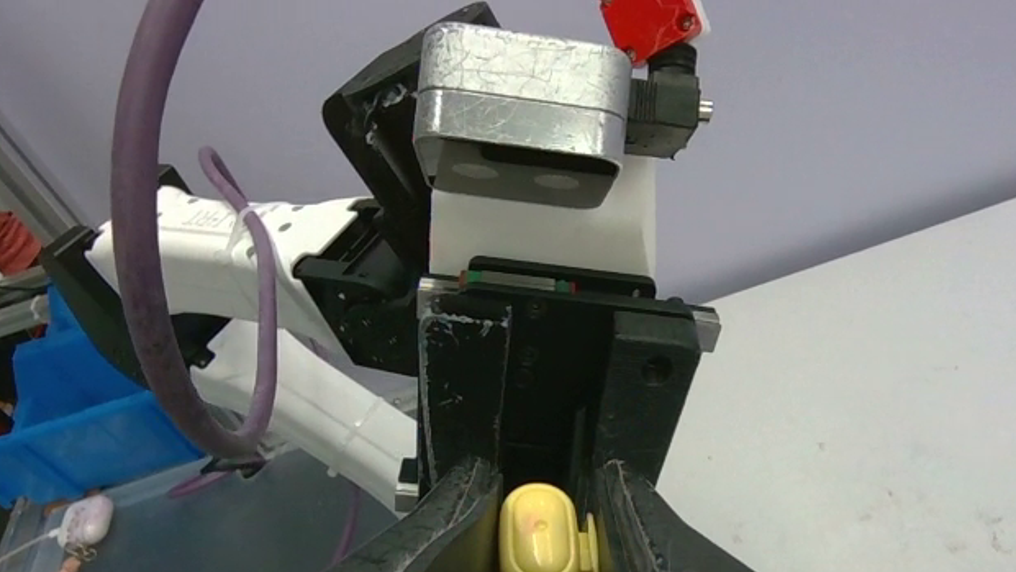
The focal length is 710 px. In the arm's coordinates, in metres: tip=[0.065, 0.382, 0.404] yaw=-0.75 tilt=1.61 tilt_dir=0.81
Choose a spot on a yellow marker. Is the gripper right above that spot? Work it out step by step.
Yellow marker: at (548, 553)
Spot straight below the gripper: below the picture
Offset right in the picture ≈ 0.005 m
Offset up in the picture ≈ -0.027 m (measured parallel to the ground, though from here the point appears above the landing spot)
Picture right, in the arm's axes = (cos(yaw), sin(yaw)) = (cos(-0.75), sin(-0.75)) = (0.732, -0.682)
Picture up, in the arm's axes = (-sin(yaw), cos(yaw)) = (0.682, 0.732)
Move = offset right · picture right + offset up · picture up = 0.005 · (0.732, -0.682) + (-0.027) · (0.682, 0.732) = (-0.015, -0.023) m
Goal = tip + move = (0.065, 0.382) + (-0.015, -0.023) = (0.050, 0.359) m
Distance to move = √((-0.015)² + (-0.023)²) = 0.027 m
Lined up (within 0.02 m)? 0.027 ≥ 0.02, so no
